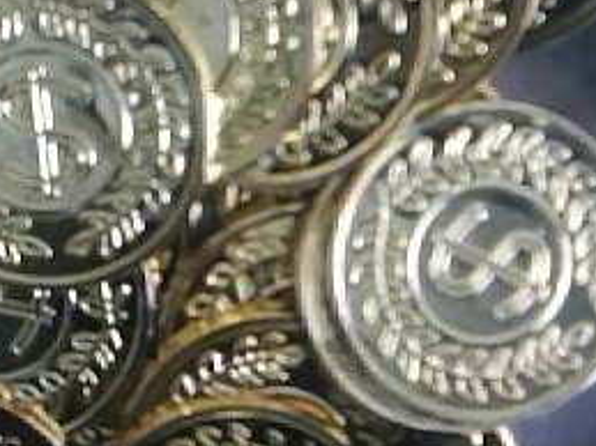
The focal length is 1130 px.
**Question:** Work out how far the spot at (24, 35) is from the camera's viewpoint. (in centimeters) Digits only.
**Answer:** 11.3

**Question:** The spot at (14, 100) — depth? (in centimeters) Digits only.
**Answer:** 11.5

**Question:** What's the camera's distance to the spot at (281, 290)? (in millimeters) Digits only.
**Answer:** 122

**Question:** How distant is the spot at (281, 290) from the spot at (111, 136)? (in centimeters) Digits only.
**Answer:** 2.5

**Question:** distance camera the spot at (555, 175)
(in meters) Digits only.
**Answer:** 0.121

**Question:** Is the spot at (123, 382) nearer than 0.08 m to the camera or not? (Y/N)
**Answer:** N

